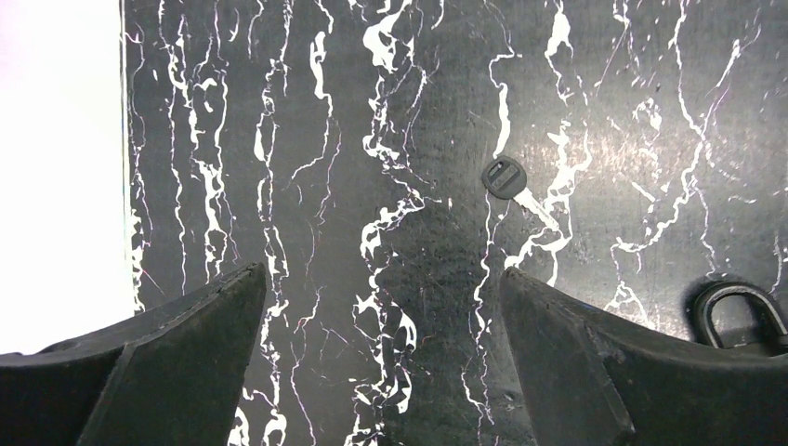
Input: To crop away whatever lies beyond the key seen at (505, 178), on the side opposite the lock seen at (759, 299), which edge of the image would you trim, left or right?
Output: left
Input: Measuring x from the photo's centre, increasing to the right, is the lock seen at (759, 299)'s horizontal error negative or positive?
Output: positive
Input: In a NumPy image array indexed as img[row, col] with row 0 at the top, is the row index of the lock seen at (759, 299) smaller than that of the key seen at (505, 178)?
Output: no
